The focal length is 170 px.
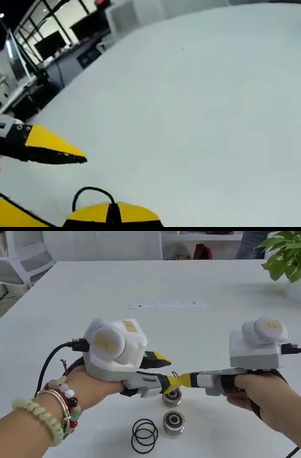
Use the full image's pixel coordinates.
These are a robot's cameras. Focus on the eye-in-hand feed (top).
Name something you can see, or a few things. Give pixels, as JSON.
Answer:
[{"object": "thin black rubber ring", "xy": [89, 191]}]

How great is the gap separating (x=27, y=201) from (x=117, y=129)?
0.204 meters

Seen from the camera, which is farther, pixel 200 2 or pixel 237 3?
pixel 237 3

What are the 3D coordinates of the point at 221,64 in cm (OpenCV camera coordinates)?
(14.6, -9.7, 31.8)

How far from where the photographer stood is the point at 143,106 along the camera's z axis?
306mm

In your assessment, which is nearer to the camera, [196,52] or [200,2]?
[196,52]

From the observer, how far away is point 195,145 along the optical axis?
0.653ft

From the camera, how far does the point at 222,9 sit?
72.7 cm

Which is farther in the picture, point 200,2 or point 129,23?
point 129,23

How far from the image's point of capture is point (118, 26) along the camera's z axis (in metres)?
1.496

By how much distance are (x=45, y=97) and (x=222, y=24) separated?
265.0 cm

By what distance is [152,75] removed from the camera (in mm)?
395

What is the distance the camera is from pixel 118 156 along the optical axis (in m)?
0.229

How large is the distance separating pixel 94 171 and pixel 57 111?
325 mm

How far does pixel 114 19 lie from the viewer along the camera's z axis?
1.419m

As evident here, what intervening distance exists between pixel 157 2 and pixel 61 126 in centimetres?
228.1

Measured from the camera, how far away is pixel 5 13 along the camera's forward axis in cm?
256.5

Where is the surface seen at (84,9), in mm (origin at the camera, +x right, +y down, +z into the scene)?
(-1250, -2208, 2926)
